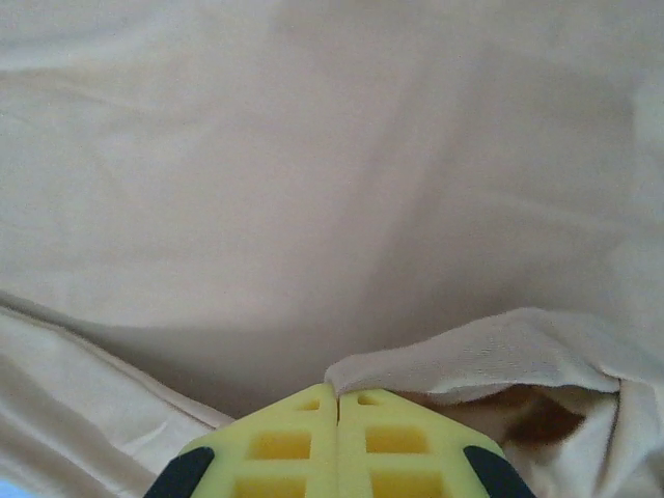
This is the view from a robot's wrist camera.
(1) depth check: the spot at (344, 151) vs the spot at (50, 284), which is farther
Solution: the spot at (50, 284)
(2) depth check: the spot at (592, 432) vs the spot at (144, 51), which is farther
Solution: the spot at (144, 51)
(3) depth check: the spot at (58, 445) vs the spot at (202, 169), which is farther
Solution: the spot at (58, 445)
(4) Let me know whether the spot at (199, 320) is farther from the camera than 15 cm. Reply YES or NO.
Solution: YES
